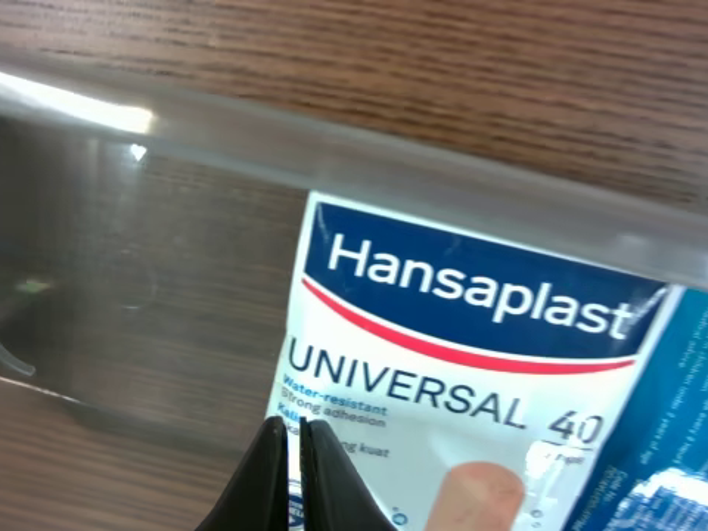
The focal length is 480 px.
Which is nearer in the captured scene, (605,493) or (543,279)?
(543,279)

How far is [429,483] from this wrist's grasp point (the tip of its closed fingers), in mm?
37

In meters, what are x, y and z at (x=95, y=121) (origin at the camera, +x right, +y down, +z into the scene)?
(-0.078, -0.043, 0.136)

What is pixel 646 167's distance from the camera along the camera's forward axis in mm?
137

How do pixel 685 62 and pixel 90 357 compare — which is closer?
pixel 685 62

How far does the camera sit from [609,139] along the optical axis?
0.135 m

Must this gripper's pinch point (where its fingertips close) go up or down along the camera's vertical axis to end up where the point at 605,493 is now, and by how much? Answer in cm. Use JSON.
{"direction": "down", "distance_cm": 2.0}

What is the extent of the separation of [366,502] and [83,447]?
16.1cm

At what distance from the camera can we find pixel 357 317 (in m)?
0.100

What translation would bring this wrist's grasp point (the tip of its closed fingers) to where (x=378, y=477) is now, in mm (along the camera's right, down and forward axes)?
(15, 15, 18)

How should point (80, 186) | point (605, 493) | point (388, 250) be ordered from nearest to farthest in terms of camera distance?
point (388, 250), point (605, 493), point (80, 186)

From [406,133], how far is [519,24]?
0.126 ft

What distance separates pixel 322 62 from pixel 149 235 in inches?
2.94

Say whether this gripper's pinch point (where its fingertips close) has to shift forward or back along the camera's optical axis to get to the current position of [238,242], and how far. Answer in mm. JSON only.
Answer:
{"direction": "forward", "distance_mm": 53}

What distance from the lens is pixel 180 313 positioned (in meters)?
0.155

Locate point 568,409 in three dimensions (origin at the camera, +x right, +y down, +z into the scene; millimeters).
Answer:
(46, 31, 107)

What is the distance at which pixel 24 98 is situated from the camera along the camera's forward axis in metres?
0.134

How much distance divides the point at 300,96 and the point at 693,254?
11.7cm

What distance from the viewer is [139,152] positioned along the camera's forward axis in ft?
0.455

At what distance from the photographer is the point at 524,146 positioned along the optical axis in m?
0.136

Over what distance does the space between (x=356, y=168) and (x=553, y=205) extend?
2.18 inches

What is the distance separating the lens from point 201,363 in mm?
161

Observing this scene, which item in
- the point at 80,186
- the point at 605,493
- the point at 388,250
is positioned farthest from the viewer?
the point at 80,186

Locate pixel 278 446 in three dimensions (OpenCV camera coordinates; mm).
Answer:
(-12, 29, 77)

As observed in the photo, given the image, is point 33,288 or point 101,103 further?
point 33,288

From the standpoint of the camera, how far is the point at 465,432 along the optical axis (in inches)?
4.27
